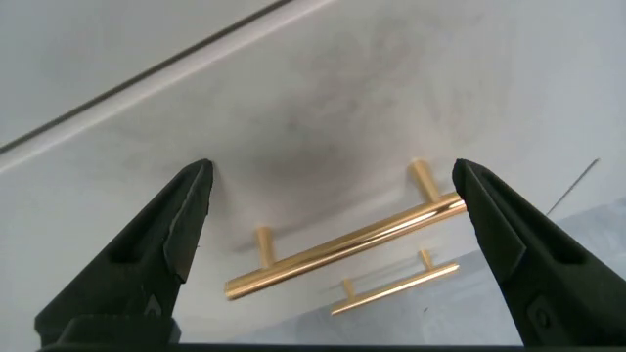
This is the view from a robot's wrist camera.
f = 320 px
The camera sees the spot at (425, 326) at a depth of 51.9 cm.
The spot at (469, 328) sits 49.4 cm from the camera.
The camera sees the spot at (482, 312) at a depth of 49.7 cm.
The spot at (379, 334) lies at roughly 54.0 cm from the camera.
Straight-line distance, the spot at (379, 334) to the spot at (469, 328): 14.5 cm.
